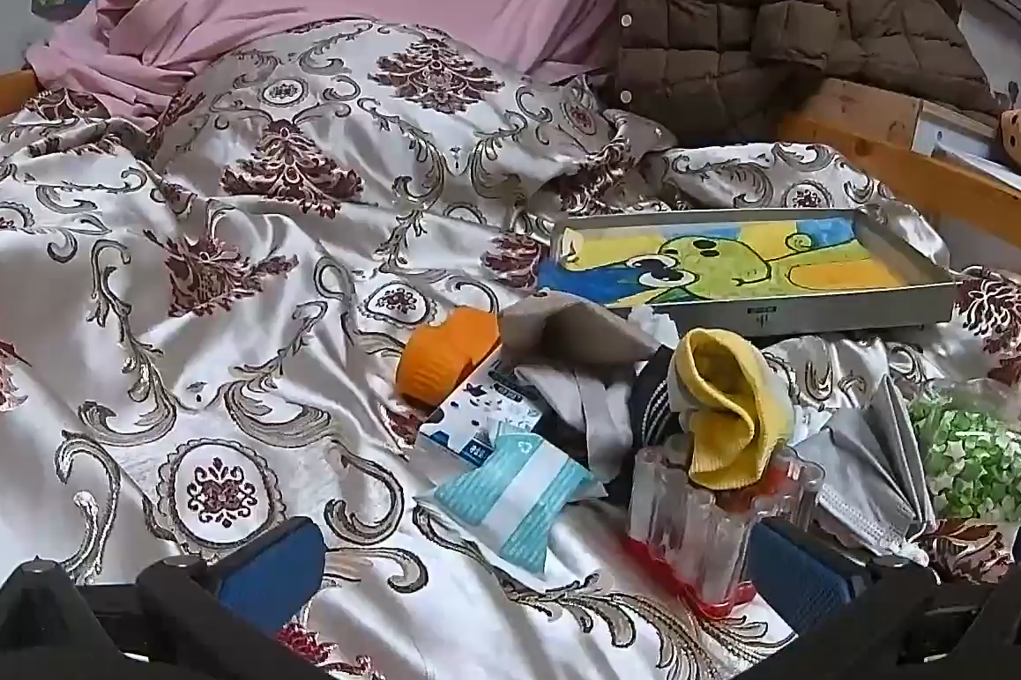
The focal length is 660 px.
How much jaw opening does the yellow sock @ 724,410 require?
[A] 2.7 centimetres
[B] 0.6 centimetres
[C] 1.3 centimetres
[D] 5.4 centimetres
[D]
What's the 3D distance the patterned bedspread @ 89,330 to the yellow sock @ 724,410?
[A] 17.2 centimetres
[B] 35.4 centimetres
[B]
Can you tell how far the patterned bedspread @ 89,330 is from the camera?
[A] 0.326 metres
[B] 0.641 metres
[A]
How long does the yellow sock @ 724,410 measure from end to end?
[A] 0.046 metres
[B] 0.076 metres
[B]
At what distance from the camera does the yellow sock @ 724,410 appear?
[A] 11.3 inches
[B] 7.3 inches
[A]
